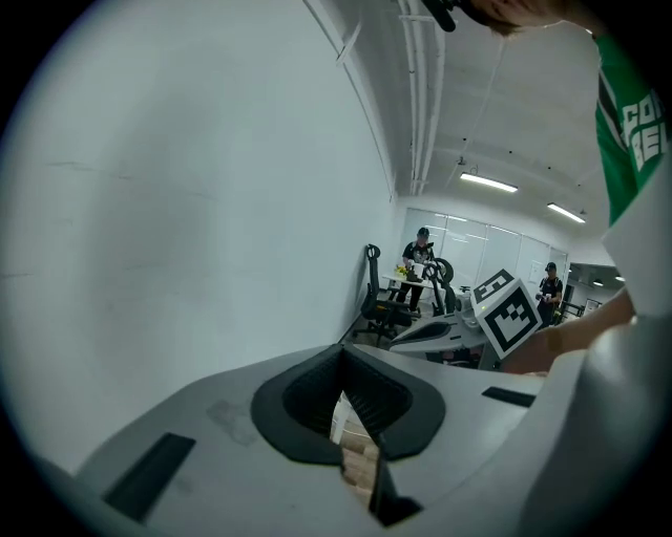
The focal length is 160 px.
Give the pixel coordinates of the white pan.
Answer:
[342, 419]

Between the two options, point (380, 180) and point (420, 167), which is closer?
point (380, 180)

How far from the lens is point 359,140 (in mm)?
936

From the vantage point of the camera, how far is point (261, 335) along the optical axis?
55.0cm

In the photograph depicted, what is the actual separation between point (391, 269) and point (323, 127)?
362.9cm

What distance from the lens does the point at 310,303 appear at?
0.859 m

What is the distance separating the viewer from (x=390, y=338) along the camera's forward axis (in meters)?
1.715

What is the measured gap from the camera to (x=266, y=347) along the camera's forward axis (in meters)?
0.581

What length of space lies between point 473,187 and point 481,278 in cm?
217.3

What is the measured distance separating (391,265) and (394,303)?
2534mm

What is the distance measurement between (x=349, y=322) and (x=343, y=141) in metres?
1.704

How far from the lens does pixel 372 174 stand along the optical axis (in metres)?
1.366

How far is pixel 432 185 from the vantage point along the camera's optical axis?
10.621 feet

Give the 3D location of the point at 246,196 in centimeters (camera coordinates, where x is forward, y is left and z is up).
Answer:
(37.7, 25.0, 19.6)

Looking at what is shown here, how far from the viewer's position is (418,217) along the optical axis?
349.2cm

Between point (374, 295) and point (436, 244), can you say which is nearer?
point (374, 295)

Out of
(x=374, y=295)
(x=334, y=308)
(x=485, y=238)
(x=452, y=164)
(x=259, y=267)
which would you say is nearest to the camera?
(x=259, y=267)

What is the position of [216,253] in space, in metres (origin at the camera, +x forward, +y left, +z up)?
(0.341, 0.302, 0.038)
